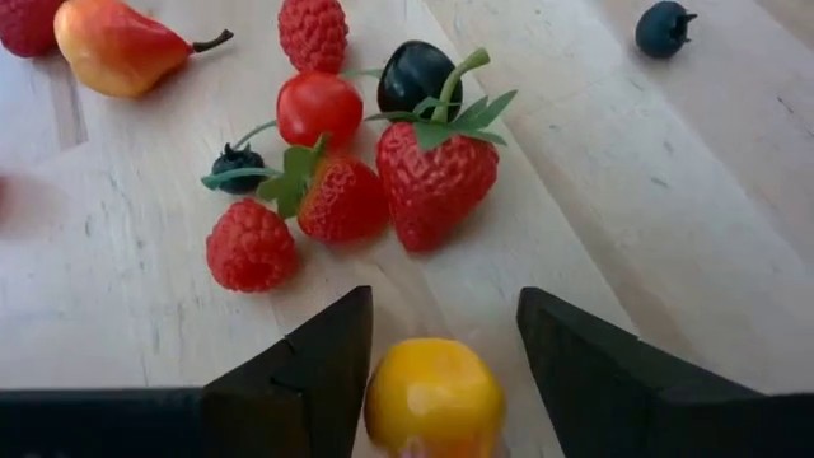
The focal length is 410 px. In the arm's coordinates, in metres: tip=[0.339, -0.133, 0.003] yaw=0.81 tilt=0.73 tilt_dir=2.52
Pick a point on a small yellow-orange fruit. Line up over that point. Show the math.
Small yellow-orange fruit: pixel (433, 395)
Spot straight below the gripper: (448, 304)
Gap right in the image ≈ -0.003 m
Gap up in the image ≈ -0.023 m
Image right, in the arm's axes = (cos(yaw), sin(yaw)) = (cos(0.81), sin(0.81)) = (0.689, 0.724)
Image up, in the arm's axes = (-sin(yaw), cos(yaw)) = (-0.724, 0.689)
Move = gap right * image right + gap up * image up = -0.003 * (0.689, 0.724) + (-0.023) * (-0.724, 0.689) = (0.015, -0.018) m
Goal = tip + move = (0.339, -0.133) + (0.015, -0.018) = (0.354, -0.151) m
Distance to move = sqrt(0.015^2 + (-0.018)^2) = 0.023 m
Lined up before moving (within 0.02 m)? 0.023 >= 0.02, so no
